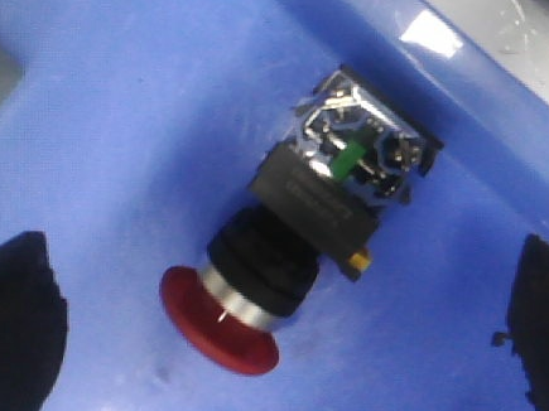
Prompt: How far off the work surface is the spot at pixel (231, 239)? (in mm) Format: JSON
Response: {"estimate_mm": 30}

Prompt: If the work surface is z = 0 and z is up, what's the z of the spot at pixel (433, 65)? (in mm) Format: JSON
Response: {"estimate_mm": 28}

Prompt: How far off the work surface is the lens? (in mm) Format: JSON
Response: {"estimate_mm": 183}

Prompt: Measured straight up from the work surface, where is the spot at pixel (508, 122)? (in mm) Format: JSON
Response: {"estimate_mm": 26}

